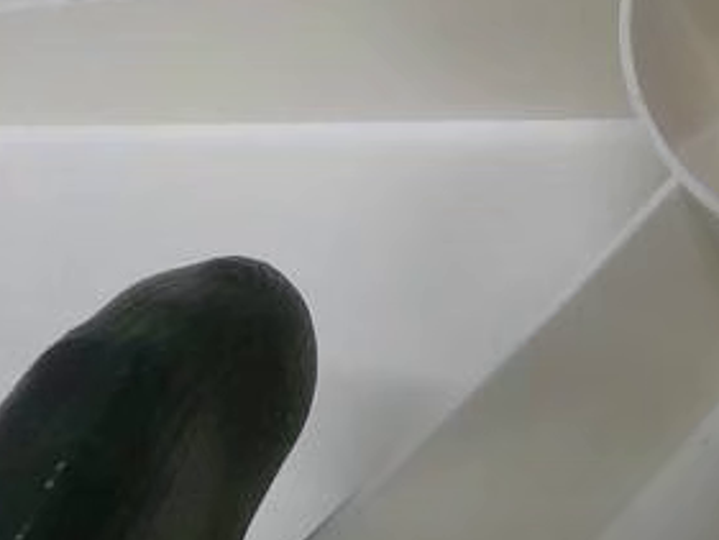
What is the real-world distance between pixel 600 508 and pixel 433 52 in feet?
0.242

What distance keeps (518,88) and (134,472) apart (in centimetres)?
9.8

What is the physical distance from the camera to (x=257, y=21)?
17.7 cm

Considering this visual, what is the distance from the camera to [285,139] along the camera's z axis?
0.632 feet

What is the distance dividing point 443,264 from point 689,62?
0.048 m

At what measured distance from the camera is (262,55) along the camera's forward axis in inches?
7.18

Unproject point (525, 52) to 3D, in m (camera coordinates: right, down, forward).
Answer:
(0.024, -0.031, 0.144)

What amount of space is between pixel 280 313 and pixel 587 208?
0.061 meters

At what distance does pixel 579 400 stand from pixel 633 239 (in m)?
0.019

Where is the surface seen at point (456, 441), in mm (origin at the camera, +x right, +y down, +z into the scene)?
(10, 18, 109)

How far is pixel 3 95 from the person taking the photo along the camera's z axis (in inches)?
9.64

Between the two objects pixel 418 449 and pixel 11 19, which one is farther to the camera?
pixel 11 19

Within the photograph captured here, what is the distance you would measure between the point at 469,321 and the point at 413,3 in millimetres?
47

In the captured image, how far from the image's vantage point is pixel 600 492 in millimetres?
117

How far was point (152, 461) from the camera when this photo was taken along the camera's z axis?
0.234 feet

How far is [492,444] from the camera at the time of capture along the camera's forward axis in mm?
111

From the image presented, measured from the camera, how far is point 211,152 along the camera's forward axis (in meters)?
0.205

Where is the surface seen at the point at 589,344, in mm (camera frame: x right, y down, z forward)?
(25, 8, 112)

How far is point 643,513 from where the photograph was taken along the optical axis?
11.8 centimetres
